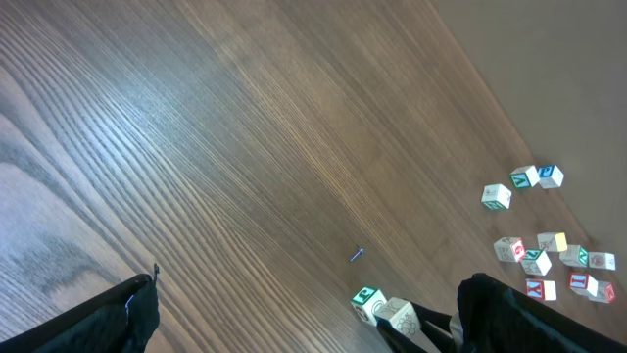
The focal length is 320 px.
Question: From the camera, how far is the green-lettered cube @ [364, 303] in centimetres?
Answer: approximately 36.4 centimeters

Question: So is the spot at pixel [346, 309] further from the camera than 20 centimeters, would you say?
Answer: yes

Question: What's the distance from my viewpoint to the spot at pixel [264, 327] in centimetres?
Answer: approximately 33.9 centimeters

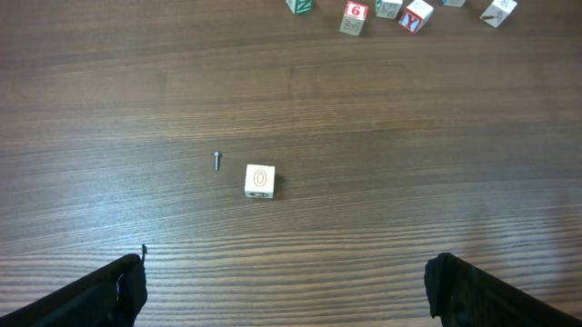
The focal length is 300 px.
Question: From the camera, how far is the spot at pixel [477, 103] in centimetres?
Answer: approximately 41.1 centimeters

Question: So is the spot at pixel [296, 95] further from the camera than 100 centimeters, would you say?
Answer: no

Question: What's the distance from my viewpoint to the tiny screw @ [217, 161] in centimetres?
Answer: approximately 35.0 centimeters

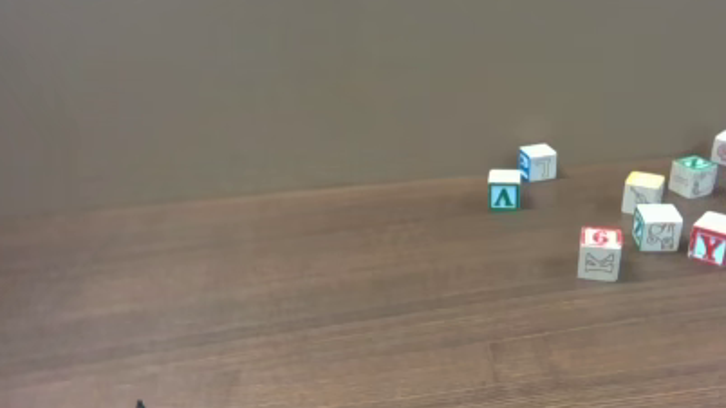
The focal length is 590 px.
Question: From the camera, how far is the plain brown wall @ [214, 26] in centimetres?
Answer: approximately 57.1 centimeters

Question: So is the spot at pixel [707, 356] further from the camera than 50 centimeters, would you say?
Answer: no

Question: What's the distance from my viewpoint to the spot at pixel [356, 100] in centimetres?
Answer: approximately 60.1 centimeters

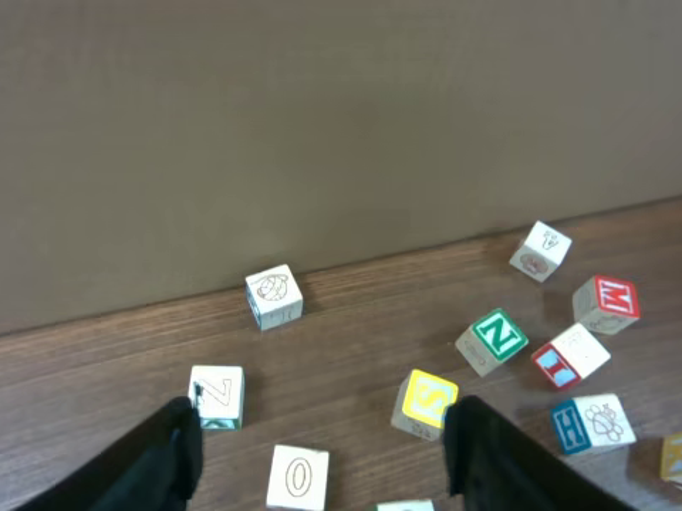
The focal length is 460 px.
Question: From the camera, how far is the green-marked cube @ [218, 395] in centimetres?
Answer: approximately 26.1 centimeters

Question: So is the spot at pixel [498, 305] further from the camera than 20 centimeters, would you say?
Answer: yes

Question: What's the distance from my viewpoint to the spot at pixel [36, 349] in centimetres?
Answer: approximately 29.1 centimeters

